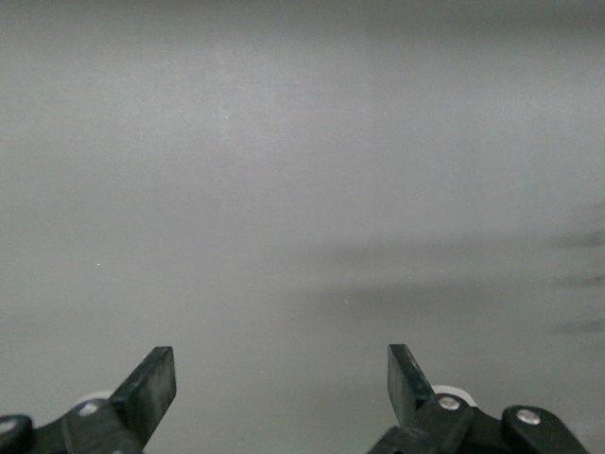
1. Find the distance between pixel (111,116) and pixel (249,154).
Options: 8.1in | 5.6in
8.1in
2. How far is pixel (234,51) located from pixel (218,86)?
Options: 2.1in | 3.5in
2.1in
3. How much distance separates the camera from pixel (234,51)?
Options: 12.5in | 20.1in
20.1in
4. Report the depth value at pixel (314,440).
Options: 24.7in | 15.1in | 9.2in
24.7in
